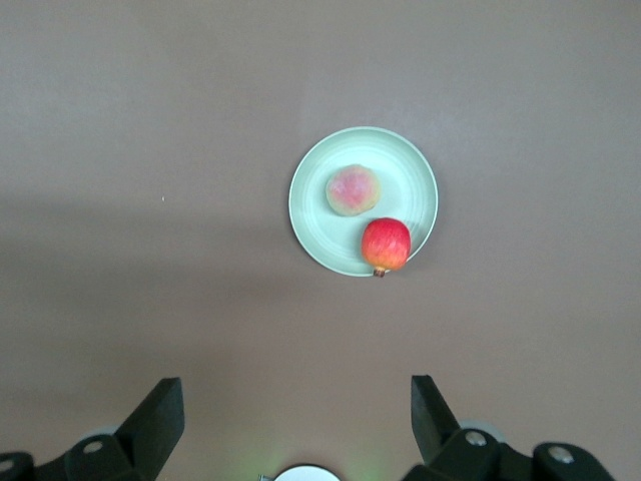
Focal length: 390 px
Any idea how far the spot at [452, 254] is from the spot at [170, 428], in mm?
546 mm
how far away is the spot at [455, 450] from the camera in this shot
Answer in mm.
100 mm
What's the depth to the spot at [452, 254], in mm?
615 mm
From the camera, how far is the spot at [138, 114], in mm?
591 mm
In this picture, how far from the camera is the spot at [313, 30], in mm?
561 mm
Depth reading at the spot at [497, 167], in mm?
588 mm
